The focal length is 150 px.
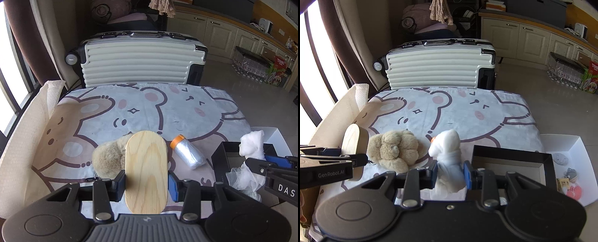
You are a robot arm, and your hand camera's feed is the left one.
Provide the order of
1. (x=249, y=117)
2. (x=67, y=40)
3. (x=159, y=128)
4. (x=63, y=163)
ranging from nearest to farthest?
(x=63, y=163), (x=159, y=128), (x=67, y=40), (x=249, y=117)

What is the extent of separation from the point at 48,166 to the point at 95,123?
0.633 feet

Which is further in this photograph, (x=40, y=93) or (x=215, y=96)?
(x=215, y=96)

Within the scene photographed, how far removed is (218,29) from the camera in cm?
111.2

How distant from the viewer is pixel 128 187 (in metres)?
0.131

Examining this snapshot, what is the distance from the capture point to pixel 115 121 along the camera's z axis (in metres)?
0.435

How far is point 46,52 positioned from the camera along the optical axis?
38.3cm

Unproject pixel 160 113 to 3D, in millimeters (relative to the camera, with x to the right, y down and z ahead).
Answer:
(36, -23, 466)

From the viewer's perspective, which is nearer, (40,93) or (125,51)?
(40,93)

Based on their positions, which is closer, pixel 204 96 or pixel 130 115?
pixel 130 115

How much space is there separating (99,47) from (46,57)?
200 mm

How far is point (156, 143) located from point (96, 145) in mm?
275

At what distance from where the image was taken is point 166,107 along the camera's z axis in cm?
48.8

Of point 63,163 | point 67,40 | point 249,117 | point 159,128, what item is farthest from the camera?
point 249,117

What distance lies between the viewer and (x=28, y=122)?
0.287 m

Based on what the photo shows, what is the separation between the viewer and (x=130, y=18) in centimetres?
59.5

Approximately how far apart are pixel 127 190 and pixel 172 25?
137.0cm

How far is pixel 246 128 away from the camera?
17.69 inches

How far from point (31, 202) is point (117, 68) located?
52.4 centimetres

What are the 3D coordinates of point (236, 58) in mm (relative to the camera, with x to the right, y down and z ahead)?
(882, -664, 1217)

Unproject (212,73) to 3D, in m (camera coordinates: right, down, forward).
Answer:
(0.525, -0.407, 1.116)

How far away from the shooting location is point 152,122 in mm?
437

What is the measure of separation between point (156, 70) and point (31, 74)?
52.5cm
